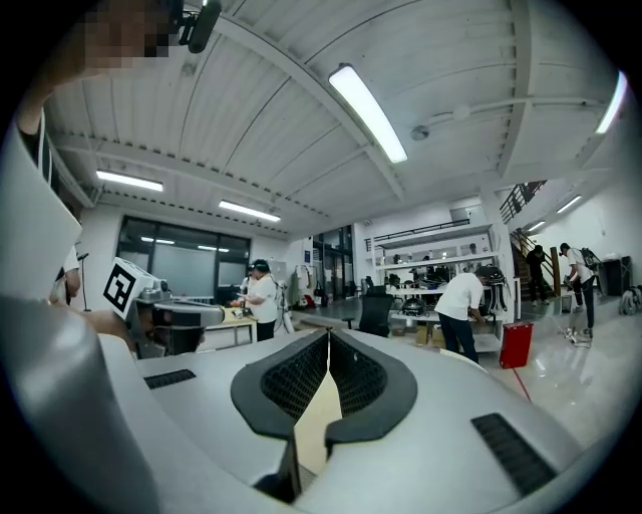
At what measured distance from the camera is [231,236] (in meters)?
3.805

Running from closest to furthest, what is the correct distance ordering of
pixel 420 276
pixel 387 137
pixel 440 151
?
pixel 387 137 < pixel 440 151 < pixel 420 276

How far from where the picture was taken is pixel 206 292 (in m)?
3.132

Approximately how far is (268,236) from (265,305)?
9.733ft

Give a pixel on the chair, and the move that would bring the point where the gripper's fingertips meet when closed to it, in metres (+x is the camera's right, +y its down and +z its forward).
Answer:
(375, 313), offset (0.667, 0.785, 1.949)

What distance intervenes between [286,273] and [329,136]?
355.8 centimetres

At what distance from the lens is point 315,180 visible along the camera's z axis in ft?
7.555

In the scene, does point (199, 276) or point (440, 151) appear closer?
point (440, 151)

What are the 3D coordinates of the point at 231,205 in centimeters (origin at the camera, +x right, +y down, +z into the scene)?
(-161.6, -82.5, 216.3)

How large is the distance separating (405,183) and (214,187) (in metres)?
3.356

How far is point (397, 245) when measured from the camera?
266.9cm

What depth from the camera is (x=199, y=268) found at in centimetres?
312.3

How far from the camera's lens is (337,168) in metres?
2.031

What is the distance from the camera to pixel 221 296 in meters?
3.359

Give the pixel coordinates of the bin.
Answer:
[517,345]

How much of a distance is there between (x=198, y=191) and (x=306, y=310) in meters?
4.036

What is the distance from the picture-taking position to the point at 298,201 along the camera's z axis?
2.926 m

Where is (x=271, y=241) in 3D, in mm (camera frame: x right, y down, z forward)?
(-1764, -427, 4388)
